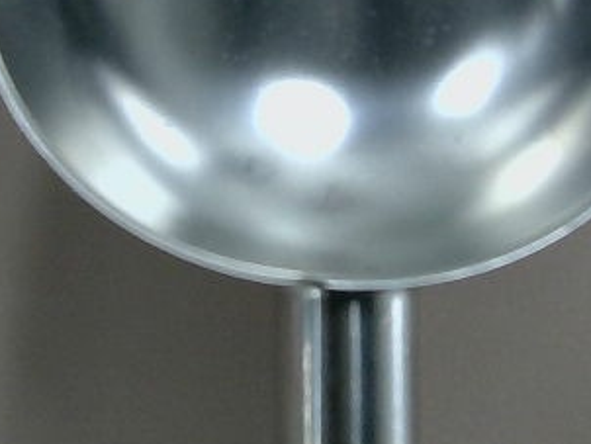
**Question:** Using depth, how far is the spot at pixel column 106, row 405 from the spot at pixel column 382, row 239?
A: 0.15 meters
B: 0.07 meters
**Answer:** A

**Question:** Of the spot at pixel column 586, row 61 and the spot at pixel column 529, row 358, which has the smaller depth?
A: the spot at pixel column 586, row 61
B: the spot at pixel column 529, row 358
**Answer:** A

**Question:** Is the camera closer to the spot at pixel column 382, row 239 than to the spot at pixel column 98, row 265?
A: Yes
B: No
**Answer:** A

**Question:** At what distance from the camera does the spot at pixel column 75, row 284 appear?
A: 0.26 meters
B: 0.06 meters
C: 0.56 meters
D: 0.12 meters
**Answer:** A

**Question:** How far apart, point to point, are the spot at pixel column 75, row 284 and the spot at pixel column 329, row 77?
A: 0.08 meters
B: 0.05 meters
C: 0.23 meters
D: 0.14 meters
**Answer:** D

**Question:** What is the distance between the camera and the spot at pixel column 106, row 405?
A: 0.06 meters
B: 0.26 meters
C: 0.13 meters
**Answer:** B

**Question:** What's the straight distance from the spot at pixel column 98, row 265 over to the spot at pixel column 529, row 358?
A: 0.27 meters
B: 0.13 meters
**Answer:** B

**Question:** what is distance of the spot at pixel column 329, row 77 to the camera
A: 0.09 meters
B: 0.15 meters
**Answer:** B

